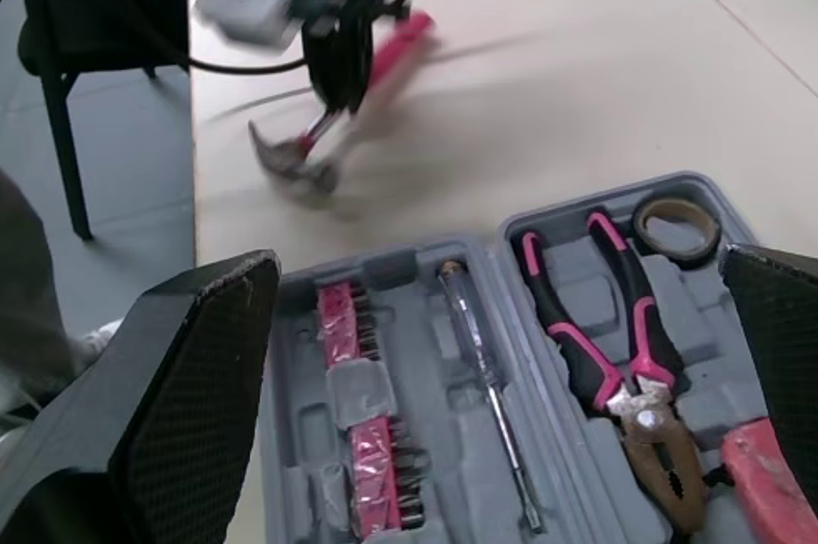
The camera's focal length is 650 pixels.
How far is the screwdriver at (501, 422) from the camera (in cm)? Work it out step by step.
Actual size ≈ 13.3 cm
Endpoints: (449, 262), (537, 533)
Apparent size = sqrt((537 - 449)^2 + (533 - 262)^2) = 285 px
Distance from the camera = focal length * actual size / apparent size = 650 * 13.3 / 285 = 30.3 cm
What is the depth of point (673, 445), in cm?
26.2
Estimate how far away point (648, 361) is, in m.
0.282
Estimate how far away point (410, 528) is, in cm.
25.4
